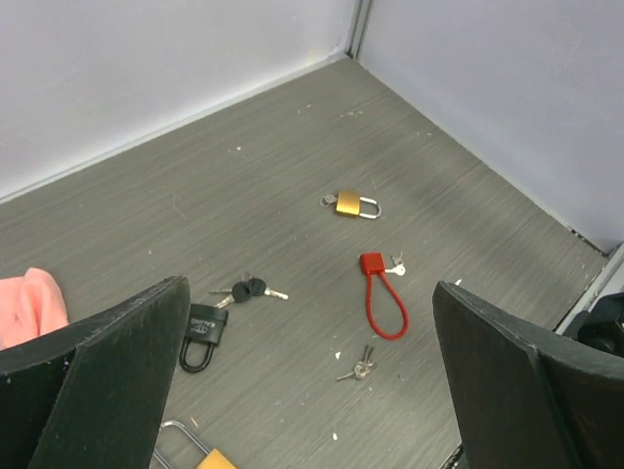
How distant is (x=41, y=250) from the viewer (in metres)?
0.62

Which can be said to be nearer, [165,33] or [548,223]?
[165,33]

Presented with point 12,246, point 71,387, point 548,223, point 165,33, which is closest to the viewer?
point 71,387

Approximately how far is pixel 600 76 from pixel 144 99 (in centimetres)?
77.3

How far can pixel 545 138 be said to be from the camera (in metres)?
0.81

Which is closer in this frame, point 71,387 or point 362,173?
point 71,387

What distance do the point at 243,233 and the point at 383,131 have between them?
38.3cm

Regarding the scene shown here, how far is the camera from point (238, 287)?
618mm

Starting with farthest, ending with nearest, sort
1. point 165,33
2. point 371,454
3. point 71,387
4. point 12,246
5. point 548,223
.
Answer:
point 548,223
point 165,33
point 12,246
point 371,454
point 71,387

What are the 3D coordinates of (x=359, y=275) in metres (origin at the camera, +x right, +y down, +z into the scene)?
(0.076, 0.065, 0.674)

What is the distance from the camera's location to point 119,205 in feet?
2.25

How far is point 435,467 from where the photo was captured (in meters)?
0.53

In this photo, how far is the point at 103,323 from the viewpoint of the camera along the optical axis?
0.318 ft

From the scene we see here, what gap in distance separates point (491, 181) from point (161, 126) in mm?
652

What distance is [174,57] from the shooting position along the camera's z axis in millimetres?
721

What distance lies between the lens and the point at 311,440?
0.53 metres

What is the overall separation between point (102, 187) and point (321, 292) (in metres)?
0.40

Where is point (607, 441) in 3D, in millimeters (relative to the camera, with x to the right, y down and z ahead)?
(44, 31, 62)

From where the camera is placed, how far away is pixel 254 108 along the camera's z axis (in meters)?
0.86

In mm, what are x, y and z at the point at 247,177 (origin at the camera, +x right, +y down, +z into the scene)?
(-116, -101, 755)

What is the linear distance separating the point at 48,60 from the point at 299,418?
0.60 meters

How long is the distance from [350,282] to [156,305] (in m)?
0.56

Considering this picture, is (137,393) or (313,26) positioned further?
(313,26)
